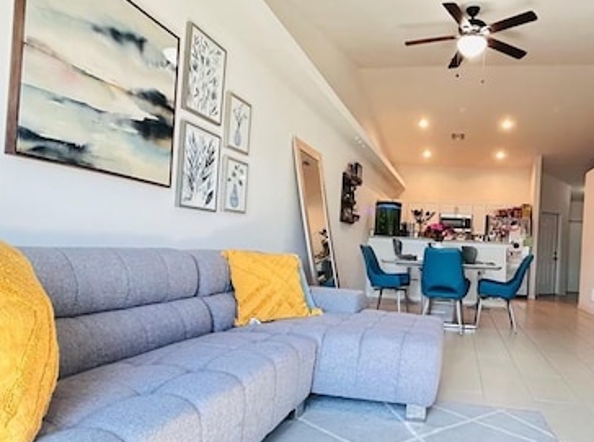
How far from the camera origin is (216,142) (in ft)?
10.4

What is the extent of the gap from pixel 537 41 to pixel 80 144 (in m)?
4.81

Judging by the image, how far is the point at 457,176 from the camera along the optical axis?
393 inches

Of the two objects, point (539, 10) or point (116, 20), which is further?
point (539, 10)

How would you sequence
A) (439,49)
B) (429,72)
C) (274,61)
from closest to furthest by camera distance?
(274,61)
(439,49)
(429,72)

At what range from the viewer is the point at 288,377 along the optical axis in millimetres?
1919

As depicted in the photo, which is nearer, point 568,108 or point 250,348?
point 250,348

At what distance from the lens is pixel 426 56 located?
5.74m

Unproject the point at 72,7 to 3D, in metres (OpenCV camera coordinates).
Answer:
(-0.89, -0.88, 2.12)

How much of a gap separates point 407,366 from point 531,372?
4.99 feet

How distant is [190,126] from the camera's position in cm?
288

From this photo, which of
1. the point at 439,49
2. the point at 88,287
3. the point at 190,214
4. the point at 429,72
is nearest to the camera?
the point at 88,287

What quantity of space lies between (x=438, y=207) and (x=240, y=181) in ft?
24.1

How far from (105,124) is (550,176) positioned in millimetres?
10158

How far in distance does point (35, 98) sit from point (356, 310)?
2.08 meters

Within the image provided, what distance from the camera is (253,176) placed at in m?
3.78

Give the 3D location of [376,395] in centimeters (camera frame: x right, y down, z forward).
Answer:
(42, 90, 222)

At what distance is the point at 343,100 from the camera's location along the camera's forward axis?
5.85 m

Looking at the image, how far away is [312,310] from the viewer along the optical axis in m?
2.88

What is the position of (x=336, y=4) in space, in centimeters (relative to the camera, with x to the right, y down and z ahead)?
(44, -210, 446)

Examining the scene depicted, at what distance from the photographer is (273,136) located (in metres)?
4.12

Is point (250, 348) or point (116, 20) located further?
point (116, 20)

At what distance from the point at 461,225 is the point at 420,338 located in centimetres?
769
